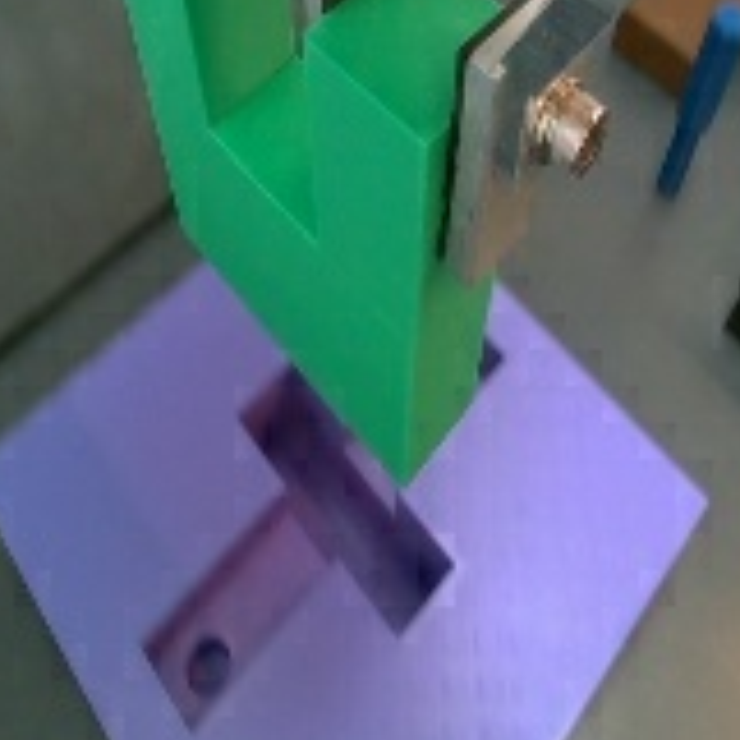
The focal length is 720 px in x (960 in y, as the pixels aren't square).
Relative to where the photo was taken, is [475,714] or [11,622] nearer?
[475,714]

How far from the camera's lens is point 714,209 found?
1.505 feet

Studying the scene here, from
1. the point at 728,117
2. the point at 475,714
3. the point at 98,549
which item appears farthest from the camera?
the point at 728,117

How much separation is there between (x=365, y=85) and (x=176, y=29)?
2.68 inches

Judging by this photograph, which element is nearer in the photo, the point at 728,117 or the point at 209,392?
the point at 209,392

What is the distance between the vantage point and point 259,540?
0.322m

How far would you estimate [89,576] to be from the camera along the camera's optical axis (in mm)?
295

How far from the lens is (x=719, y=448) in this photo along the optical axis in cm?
39.0

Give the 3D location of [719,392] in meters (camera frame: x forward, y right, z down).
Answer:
(0.403, 0.196, 0.010)

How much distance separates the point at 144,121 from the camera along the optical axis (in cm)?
42.3

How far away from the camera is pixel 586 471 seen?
32.1 centimetres

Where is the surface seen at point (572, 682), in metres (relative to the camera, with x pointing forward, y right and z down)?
(0.284, 0.079, 0.091)

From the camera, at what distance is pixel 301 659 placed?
28.5 centimetres

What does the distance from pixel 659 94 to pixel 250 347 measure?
0.335 m

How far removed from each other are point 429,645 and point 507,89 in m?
0.213

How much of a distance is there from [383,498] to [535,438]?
0.072 metres

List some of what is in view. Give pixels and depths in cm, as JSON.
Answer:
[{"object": "board", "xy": [530, 622], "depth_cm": 29.3}]

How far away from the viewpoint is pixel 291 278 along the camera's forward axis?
185 millimetres
